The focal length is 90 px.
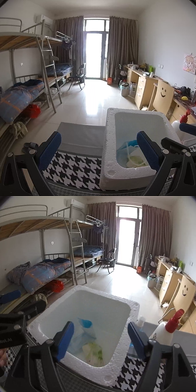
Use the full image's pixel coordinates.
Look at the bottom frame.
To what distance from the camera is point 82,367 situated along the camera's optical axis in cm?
8.6

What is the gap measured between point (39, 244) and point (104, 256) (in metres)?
2.376

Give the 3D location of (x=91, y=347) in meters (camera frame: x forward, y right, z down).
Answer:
(0.220, -0.017, 0.142)

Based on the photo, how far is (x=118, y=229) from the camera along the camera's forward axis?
281.1 centimetres

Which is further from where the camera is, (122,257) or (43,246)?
(122,257)

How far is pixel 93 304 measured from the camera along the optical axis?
229 mm

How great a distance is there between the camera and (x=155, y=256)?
2483mm

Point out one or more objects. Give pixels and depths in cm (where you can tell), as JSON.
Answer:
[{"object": "red nozzle", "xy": [168, 327], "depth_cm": 14.0}, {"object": "clear bag", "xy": [78, 340]}, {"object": "white foam box", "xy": [84, 360]}, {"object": "clear-capped blue bottle", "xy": [139, 324]}, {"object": "black-and-white houndstooth cloth", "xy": [132, 369], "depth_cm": 18.7}, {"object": "pale green-and-white soft packet", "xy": [94, 353]}]

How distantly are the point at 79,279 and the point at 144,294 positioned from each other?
1.645 m

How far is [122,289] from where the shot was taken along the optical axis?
200.6cm

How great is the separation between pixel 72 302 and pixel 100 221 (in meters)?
3.116

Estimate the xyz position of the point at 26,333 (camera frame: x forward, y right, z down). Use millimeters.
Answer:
(266, -291, 156)

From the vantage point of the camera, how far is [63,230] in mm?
2300

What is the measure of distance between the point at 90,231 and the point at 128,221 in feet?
5.175

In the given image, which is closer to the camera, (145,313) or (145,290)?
(145,313)

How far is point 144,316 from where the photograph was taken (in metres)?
1.350

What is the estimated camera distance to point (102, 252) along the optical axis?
3171 millimetres

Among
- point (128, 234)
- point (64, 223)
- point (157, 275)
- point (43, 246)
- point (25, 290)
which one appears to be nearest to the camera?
point (25, 290)
